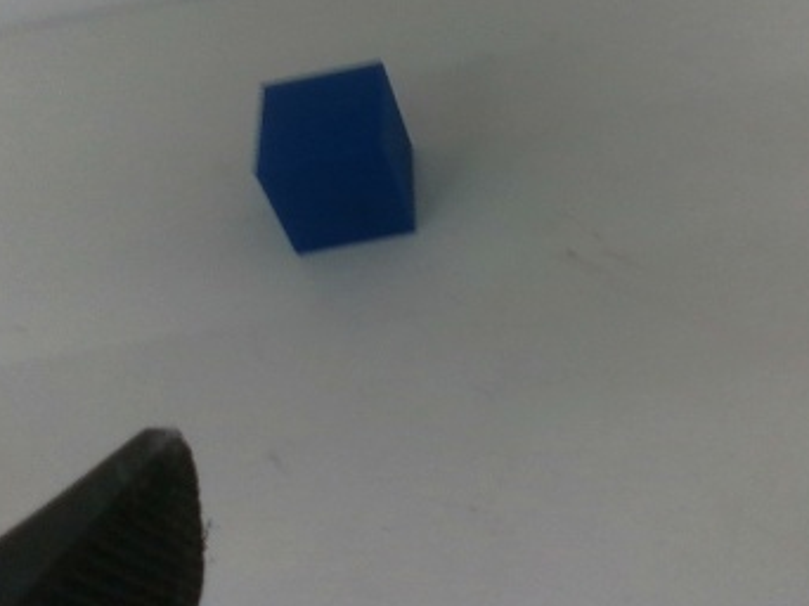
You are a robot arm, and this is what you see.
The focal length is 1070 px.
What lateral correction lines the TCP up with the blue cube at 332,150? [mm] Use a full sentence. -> Measured sideways from the fingers, the position of the blue cube at 332,150 is 55 millimeters left.
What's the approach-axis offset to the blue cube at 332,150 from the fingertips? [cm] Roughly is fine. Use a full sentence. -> Measured along the approach axis, the fingertips are short of the blue cube at 332,150 by 28 centimeters.
